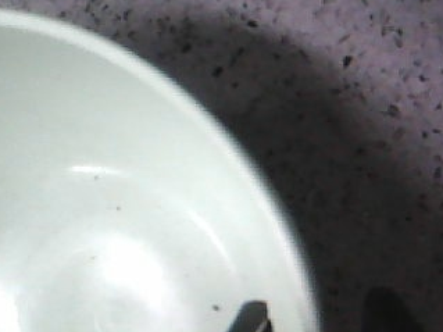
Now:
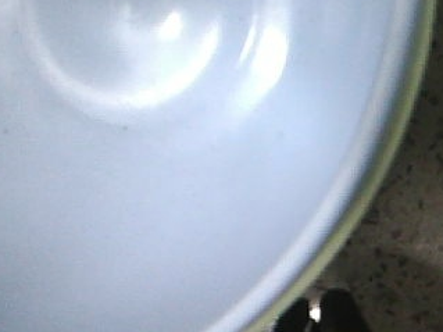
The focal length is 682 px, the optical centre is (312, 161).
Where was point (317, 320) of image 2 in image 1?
on the gripper
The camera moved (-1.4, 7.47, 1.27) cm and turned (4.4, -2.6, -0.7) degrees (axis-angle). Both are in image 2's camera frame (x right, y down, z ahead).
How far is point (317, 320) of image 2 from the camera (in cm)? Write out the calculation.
Match in image 1: it moves with the camera, so can't triangulate
Depth by eye ~ 10.4 cm
